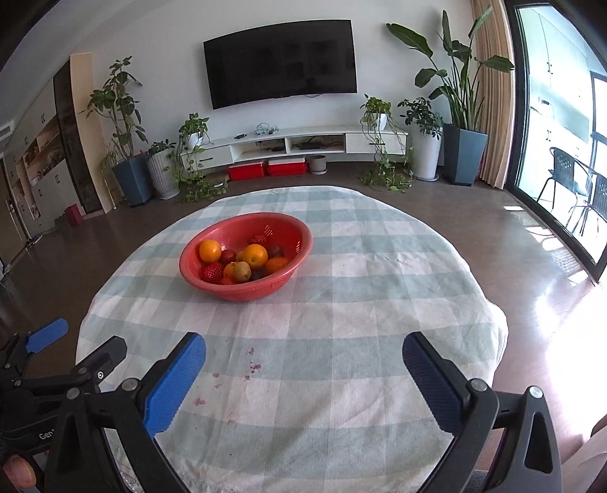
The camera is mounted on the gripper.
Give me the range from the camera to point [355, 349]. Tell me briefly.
0.24 m.
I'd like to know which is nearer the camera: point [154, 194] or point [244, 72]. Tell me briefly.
The nearer one is point [244, 72].
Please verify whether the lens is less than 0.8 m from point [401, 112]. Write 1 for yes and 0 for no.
0
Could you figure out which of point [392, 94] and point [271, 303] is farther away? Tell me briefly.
The farther one is point [392, 94].
